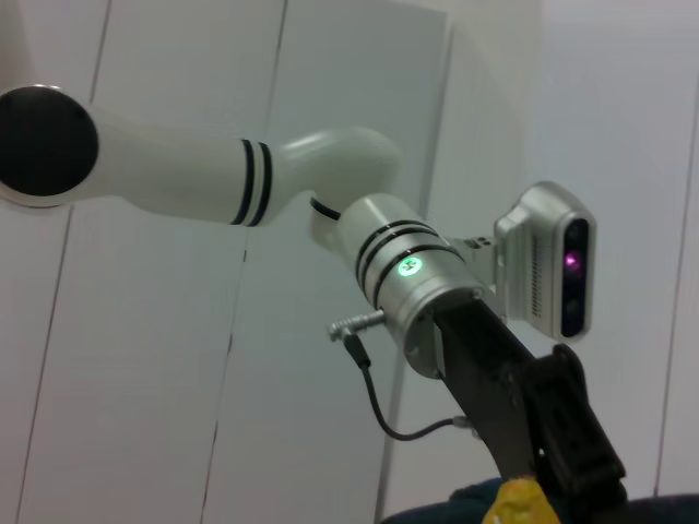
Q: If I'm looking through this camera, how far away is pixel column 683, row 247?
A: roughly 600mm
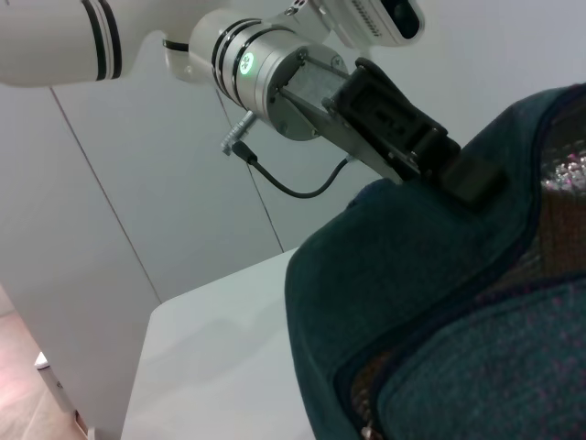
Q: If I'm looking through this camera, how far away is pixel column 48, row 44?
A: roughly 358mm
